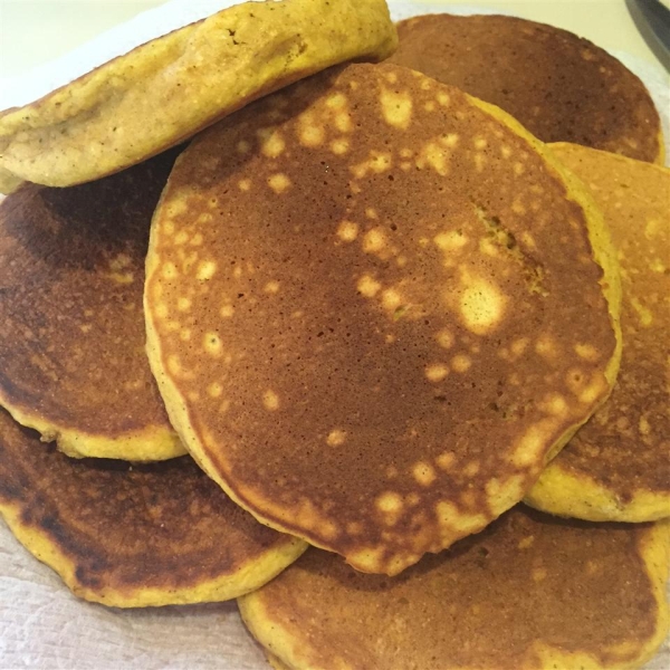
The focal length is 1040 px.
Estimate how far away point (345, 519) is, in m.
0.23
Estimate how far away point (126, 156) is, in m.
0.22
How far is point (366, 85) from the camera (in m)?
0.24
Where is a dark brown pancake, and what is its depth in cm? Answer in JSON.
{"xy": [377, 310], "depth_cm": 23.5}
